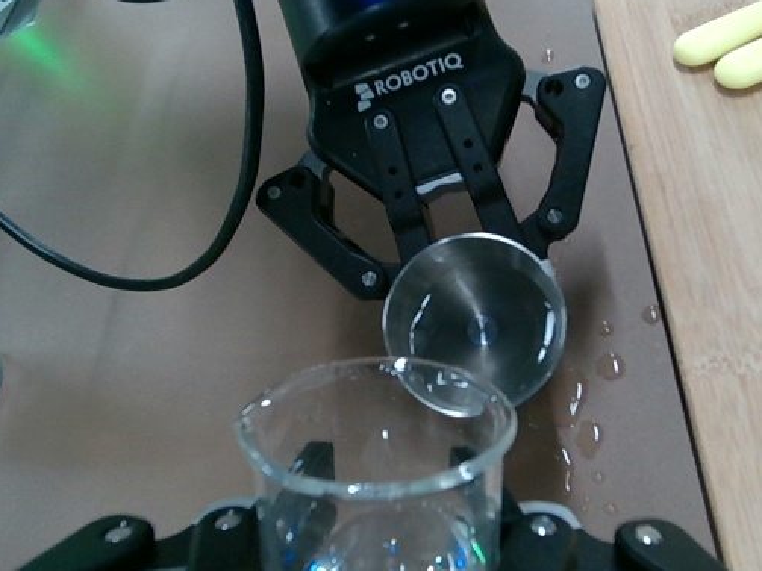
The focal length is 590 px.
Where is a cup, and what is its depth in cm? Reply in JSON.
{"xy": [376, 455], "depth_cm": 15.1}
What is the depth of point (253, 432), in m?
0.123
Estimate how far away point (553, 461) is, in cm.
24.5
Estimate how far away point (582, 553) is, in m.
0.105
